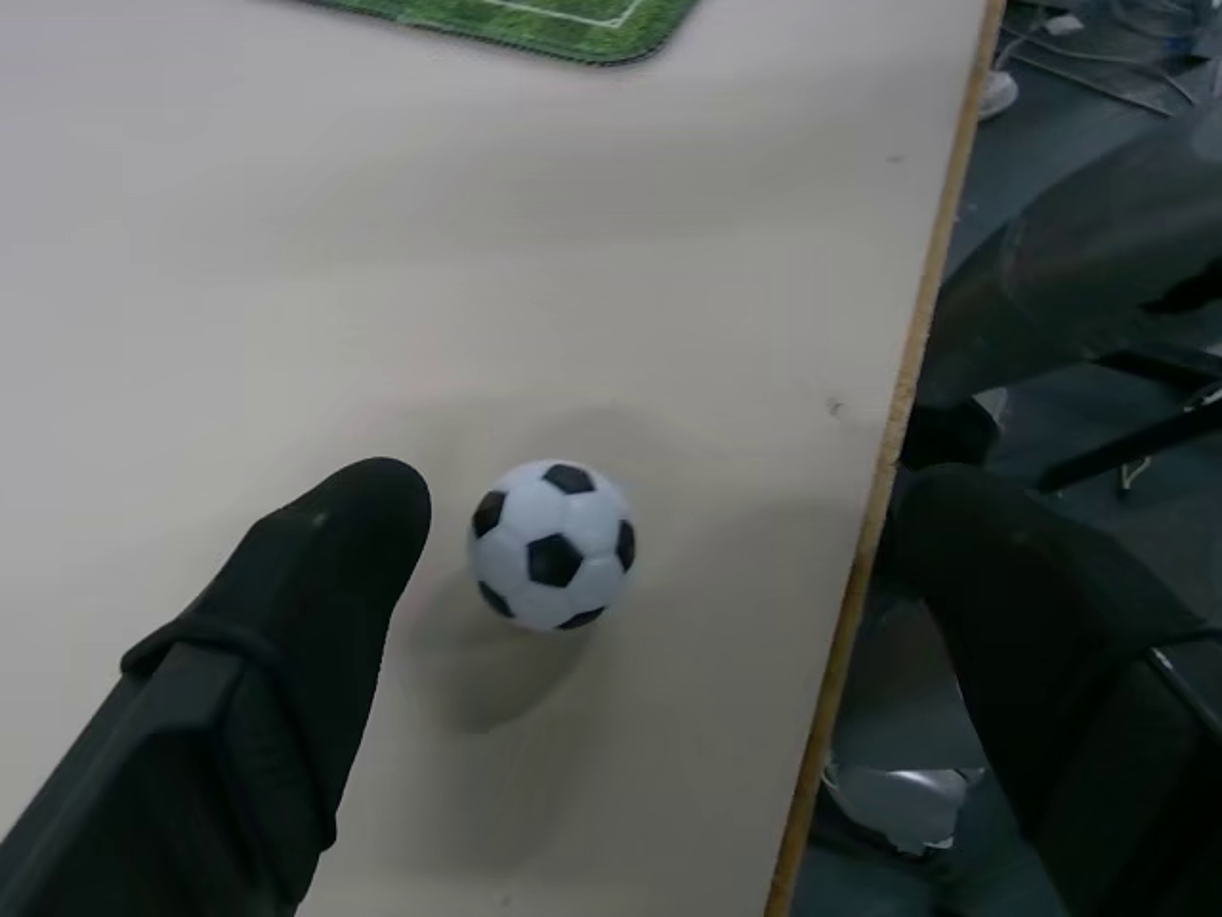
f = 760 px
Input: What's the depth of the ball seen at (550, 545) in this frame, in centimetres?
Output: About 10.1 centimetres.
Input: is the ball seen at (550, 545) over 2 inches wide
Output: No.
